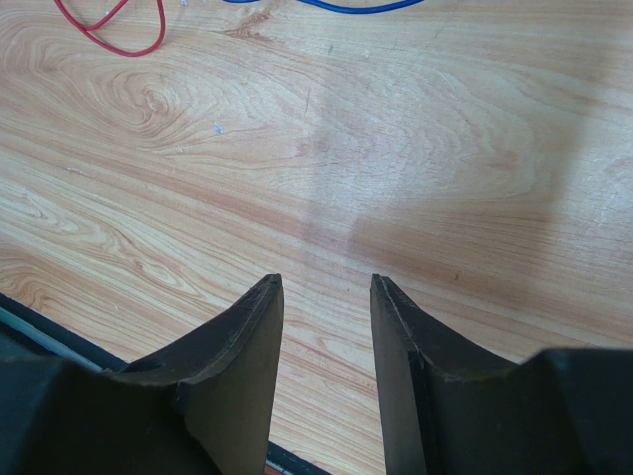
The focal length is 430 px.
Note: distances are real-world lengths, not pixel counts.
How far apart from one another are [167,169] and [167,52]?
0.179ft

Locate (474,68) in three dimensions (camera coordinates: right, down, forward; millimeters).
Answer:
(52, -55, 137)

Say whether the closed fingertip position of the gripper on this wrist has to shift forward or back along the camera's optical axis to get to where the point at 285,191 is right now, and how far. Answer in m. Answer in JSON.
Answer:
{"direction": "forward", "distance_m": 0.034}

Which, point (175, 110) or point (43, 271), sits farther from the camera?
point (43, 271)

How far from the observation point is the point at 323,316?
19.2cm

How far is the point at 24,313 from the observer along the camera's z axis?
33.0 centimetres

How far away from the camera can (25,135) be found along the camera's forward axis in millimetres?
261

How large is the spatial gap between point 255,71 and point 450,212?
97mm

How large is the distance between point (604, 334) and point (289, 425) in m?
0.15

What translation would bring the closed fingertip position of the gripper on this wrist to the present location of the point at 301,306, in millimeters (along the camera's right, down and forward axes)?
(-10, 15, 47)

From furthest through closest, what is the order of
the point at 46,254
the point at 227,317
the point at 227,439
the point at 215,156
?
1. the point at 46,254
2. the point at 215,156
3. the point at 227,317
4. the point at 227,439

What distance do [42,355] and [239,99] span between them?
10.70 inches

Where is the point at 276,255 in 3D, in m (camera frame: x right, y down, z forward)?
(-0.018, 0.008, 0.196)

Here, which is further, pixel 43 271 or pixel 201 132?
pixel 43 271

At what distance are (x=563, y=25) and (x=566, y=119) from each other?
0.03m

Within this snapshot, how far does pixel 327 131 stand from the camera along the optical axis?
167 millimetres

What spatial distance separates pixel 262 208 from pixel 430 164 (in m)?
0.08

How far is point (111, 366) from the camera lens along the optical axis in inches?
11.66

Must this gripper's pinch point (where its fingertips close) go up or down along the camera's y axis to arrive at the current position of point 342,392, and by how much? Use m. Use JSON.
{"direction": "down", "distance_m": 0.056}

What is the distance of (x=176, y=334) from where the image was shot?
24.4 centimetres

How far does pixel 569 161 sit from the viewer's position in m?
0.13

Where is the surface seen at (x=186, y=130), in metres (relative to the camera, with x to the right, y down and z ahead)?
(-0.061, -0.050, 0.200)

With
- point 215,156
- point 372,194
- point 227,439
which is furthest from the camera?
point 215,156

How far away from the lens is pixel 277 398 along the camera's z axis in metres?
0.22

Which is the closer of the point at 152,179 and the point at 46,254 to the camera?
the point at 152,179

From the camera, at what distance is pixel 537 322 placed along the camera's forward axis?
5.87 inches

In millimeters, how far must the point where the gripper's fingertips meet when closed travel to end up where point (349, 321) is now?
44
